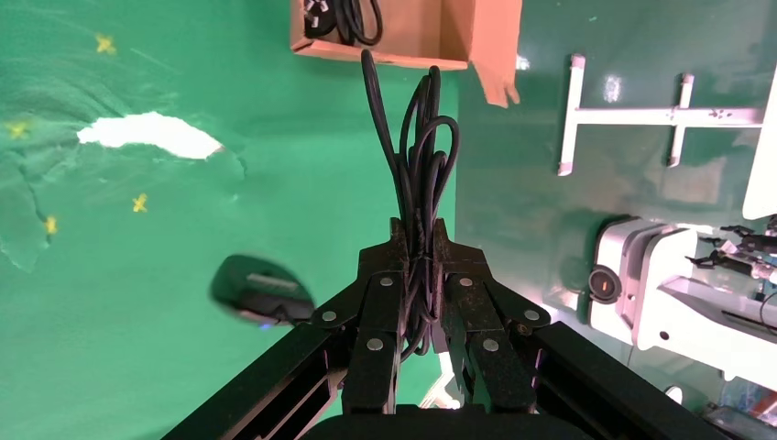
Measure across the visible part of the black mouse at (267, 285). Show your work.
Real size ≈ 6.2 cm
Endpoints: (252, 319), (277, 264)
Size in the image = √((277 − 252)² + (319 − 264)²) = 60 px
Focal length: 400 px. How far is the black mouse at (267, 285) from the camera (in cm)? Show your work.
Distance = focal length × real size ÷ size in the image = 400 × 6.2 ÷ 60 = 41.3 cm
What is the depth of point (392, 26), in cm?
41.9
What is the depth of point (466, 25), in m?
0.432
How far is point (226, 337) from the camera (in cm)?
40.2
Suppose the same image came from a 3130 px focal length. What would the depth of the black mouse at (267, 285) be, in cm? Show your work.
Distance = focal length × real size ÷ size in the image = 3130 × 6.2 ÷ 60 = 323.4 cm
